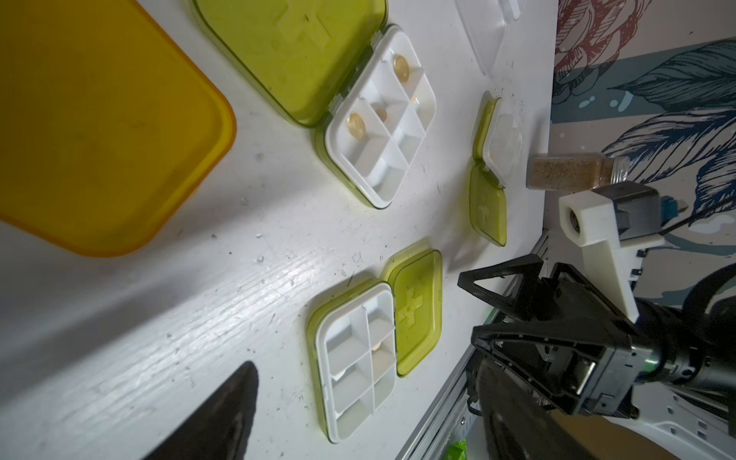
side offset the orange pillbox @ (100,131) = left by 91 millimeters
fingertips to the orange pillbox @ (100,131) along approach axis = 29 millimeters
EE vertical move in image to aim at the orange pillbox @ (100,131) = up
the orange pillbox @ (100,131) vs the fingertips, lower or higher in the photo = higher
